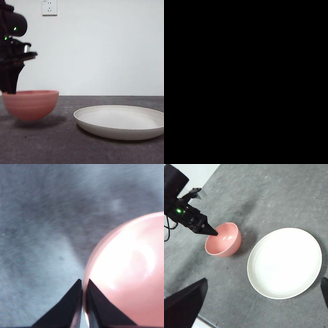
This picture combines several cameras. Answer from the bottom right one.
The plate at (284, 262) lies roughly 29.7 cm from the fingertips.
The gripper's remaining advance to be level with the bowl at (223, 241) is 40.7 cm.
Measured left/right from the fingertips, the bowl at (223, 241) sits 14.1 cm left.
